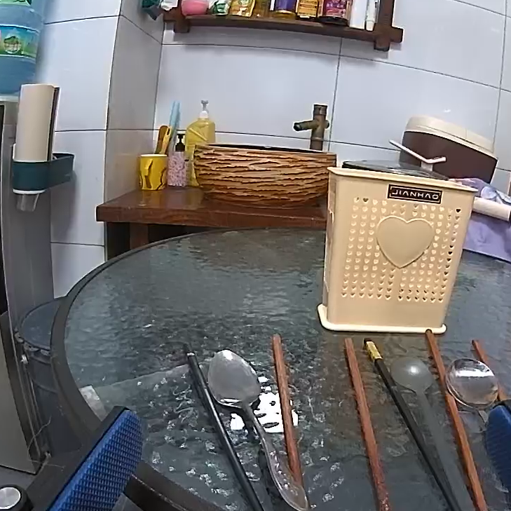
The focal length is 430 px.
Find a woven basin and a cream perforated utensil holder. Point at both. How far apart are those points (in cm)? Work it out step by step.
Woven basin: at (263, 172), depth ≈ 97.6 cm
Cream perforated utensil holder: at (397, 261), depth ≈ 41.1 cm
Difference across the image ≈ 31.0 cm
Depth difference = 97.6 - 41.1 = 56.5 cm
Distance = √(difference across the image² + depth difference²) = √(31.0² + 56.5²) = 64.4 cm
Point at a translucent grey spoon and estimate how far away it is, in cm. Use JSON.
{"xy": [413, 375], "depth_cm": 33.9}
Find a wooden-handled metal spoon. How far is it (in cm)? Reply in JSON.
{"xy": [469, 383], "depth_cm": 31.8}
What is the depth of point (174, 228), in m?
1.020
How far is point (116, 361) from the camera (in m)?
0.328
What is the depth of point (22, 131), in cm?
70.5
